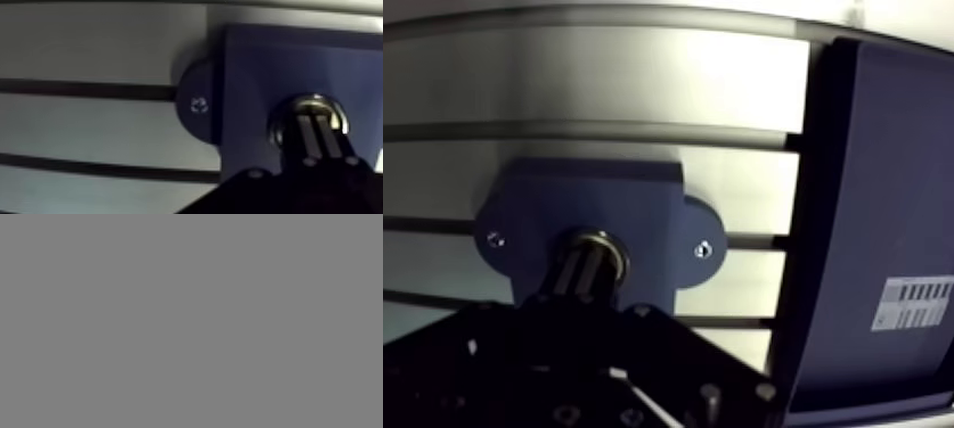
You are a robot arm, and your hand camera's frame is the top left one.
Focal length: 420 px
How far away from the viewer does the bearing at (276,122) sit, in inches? 6.8 inches, roughly.
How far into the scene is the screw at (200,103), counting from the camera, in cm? Estimated at 19.5 centimetres.
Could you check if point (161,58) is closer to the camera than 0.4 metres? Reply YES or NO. YES
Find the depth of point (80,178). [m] That's 0.239 metres.
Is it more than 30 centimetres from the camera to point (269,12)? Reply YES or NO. NO
